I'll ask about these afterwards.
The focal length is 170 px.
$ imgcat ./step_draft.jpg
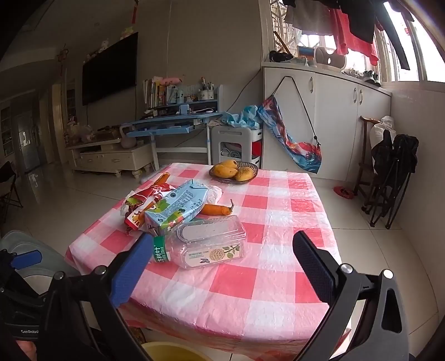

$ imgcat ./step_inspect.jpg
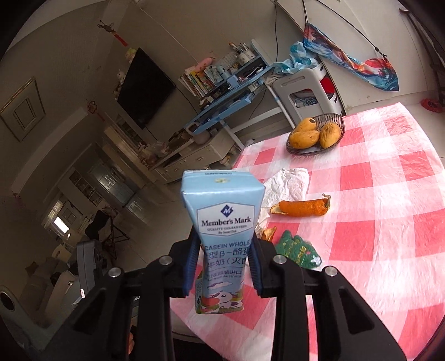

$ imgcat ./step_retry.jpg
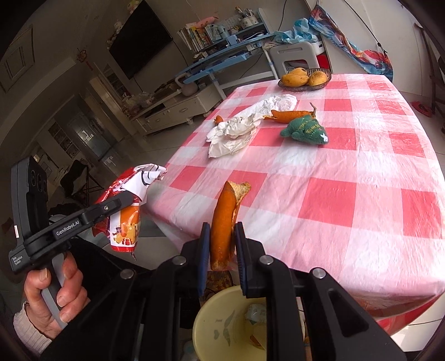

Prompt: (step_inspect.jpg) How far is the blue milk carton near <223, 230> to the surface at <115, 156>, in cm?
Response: 472.5 cm

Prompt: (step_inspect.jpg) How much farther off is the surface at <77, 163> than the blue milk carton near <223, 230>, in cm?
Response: 337.5 cm

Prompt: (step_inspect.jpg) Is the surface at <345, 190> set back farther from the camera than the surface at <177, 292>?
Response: Yes

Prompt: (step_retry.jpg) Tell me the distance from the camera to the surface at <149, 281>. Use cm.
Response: 6.7 cm

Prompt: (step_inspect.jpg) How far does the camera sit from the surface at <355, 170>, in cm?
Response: 20.4 cm

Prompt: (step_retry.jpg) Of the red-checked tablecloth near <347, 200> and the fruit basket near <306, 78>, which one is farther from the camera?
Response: The fruit basket

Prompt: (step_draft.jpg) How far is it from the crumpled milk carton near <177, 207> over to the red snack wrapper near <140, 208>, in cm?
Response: 6.5 cm

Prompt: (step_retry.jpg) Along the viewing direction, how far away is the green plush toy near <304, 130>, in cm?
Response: 19.6 cm

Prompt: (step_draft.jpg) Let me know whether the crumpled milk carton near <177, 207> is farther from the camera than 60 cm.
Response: No

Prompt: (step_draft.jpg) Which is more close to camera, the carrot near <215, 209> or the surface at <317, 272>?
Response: The surface at <317, 272>

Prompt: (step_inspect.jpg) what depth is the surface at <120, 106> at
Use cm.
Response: 219.1 cm

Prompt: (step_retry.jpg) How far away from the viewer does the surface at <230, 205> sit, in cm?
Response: 12.4 cm

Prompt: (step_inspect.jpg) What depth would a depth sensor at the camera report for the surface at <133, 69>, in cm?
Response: 149.5 cm

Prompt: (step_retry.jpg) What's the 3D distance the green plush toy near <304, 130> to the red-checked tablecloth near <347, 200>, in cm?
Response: 10.8 cm

